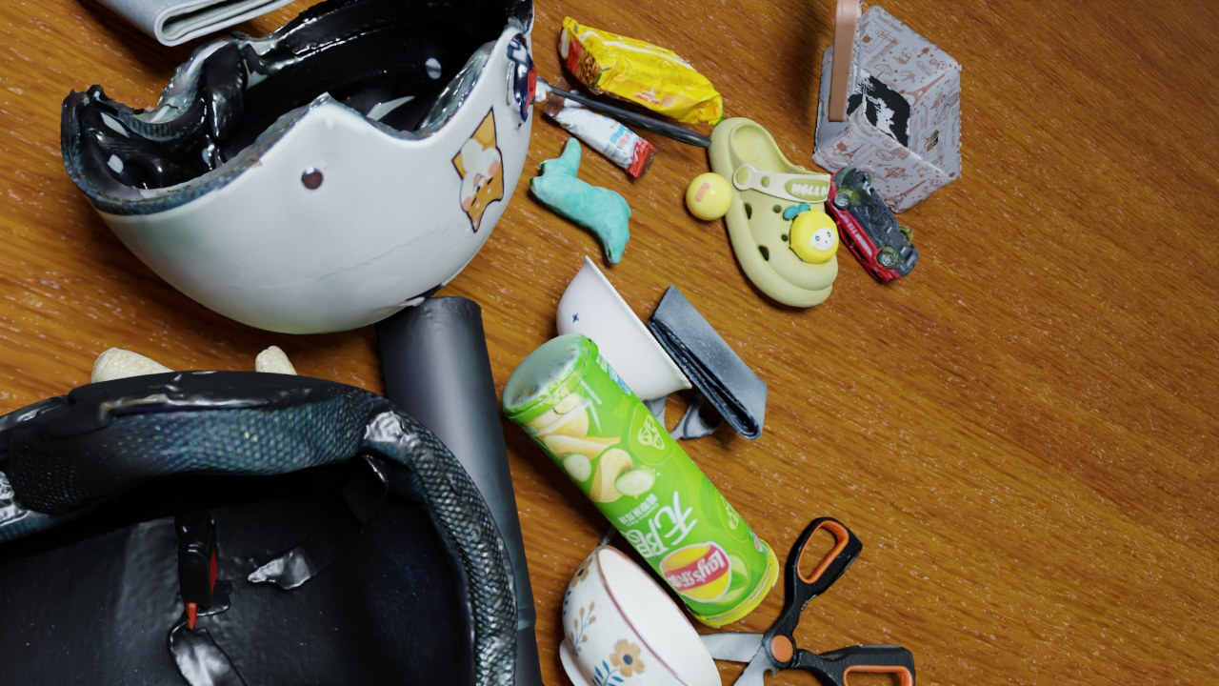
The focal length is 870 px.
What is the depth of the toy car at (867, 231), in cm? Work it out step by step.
Edge pixels: (831, 175), (907, 275)
Actual size parallel to the image plane ≈ 12.0 cm
Size in pixels = √((907 − 831)² + (275 − 175)²) = 126 px
Distance from the camera = focal length × actual size / size in pixels = 870 × 12.0 / 126 = 82.9 cm
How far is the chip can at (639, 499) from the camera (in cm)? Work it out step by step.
Edge pixels: (528, 356), (760, 603)
Actual size parallel to the image plane ≈ 22.1 cm
Size in pixels = √((760 − 528)² + (603 − 356)²) = 339 px
Distance from the camera = focal length × actual size / size in pixels = 870 × 22.1 / 339 = 56.7 cm
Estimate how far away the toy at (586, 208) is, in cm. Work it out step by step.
Edge pixels: (542, 161), (624, 251)
Actual size parallel to the image plane ≈ 9.6 cm
Size in pixels = √((624 − 542)² + (251 − 161)²) = 122 px
Distance from the camera = focal length × actual size / size in pixels = 870 × 9.6 / 122 = 68.5 cm
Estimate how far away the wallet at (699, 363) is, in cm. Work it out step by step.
Edge pixels: (674, 286), (707, 434)
Actual size parallel to the image plane ≈ 11.7 cm
Size in pixels = √((707 − 674)² + (434 − 286)²) = 152 px
Distance from the camera = focal length × actual size / size in pixels = 870 × 11.7 / 152 = 67.0 cm
